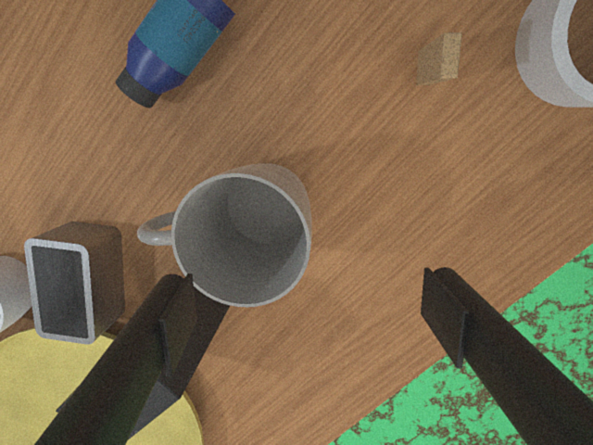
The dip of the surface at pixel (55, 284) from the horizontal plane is 90 deg.
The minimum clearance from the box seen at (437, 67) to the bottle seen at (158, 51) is 13.3 centimeters.
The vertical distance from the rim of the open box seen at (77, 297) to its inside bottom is 4.3 centimeters.
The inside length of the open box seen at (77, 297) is 8.0 centimeters.
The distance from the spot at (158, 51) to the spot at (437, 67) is 18.0 centimeters.
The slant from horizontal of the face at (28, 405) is 0 deg.
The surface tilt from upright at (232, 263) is 4 deg.
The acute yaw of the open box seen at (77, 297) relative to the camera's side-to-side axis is 85 deg.
